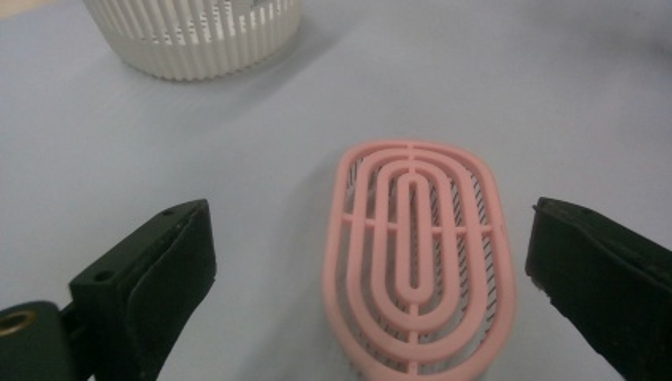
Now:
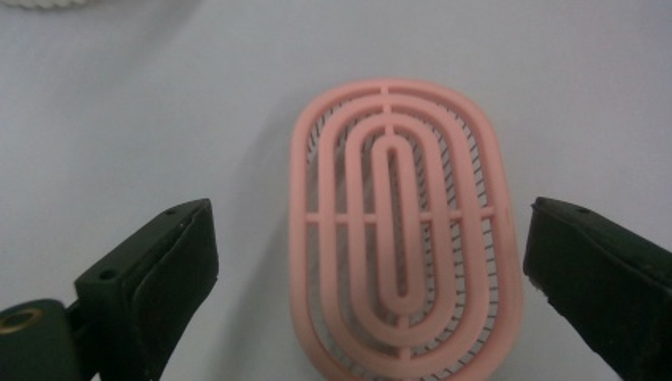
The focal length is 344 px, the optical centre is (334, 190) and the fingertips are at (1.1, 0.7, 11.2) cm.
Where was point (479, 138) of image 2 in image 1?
[481, 179]
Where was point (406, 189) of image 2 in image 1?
[422, 208]
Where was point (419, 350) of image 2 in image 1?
[425, 337]
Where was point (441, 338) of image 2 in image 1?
[445, 329]
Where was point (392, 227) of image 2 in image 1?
[409, 237]
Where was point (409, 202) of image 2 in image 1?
[424, 217]
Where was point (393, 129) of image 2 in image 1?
[415, 170]
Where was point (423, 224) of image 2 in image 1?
[434, 237]
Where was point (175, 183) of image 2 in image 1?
[236, 202]
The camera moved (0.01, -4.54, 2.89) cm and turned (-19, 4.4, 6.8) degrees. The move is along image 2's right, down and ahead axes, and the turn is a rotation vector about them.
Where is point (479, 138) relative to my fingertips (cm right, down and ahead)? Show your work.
Same point in image 1: (481, 179)
Lens distortion: small
Without the rotation = (481, 179) rotated by (19, -4.4, -6.8) degrees = (451, 44)
Shift in y = 44 - 138 = -94 px
Pixels from centre = 44 - 190 = -146 px
Depth = (focal length * move down - pixels from centre * move ahead) / shift = (344 * (-4.54) - (-146) * 2.89) / (-94) = (-1561.76 - (-421.94)) / (-94) = -1139.82 / (-94) = 12.1 cm
Right of the camera = (x - centre x) * depth / focal length = (479 - 334) * 12.1 / 344 = 5.1 cm
Down from the camera = (y - centre y) * depth / focal length = (138 - 190) * 12.1 / 344 = -1.8 cm
Offset = (right, down, depth) - fingertips = (5.1, -1.8, 12.1) - (1.1, 0.7, 11.2) = (4.0, -2.5, 0.9) cm
Between the fingers? no
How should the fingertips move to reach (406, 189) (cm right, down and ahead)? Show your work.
Same point in image 1: (422, 208)
Lens distortion: small
Without the rotation = (422, 208) rotated by (19, -4.4, -6.8) degrees = (392, 83)
Shift in y = 83 - 189 = -106 px
Pixels from centre = 83 - 190 = -107 px
Depth = (focal length * move down - pixels from centre * move ahead) / shift = (344 * (-4.54) - (-107) * 2.89) / (-106) = (-1561.76 - (-309.23)) / (-106) = -1252.53 / (-106) = 11.8 cm
Right of the camera = (x - centre x) * depth / focal length = (406 - 334) * 11.8 / 344 = 2.5 cm
Down from the camera = (y - centre y) * depth / focal length = (189 - 190) * 11.8 / 344 = 0.0 cm
Offset = (right, down, depth) - fingertips = (2.5, 0.0, 11.8) - (1.1, 0.7, 11.2) = (1.4, -0.7, 0.6) cm
Between the fingers? maybe
